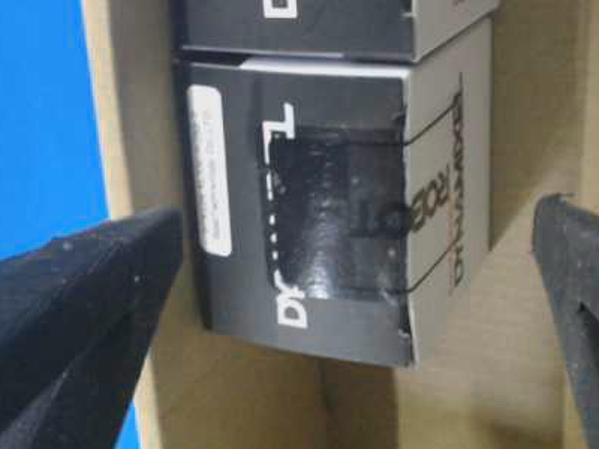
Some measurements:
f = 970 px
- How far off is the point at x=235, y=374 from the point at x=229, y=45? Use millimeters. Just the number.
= 81
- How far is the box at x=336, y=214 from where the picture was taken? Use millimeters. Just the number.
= 180
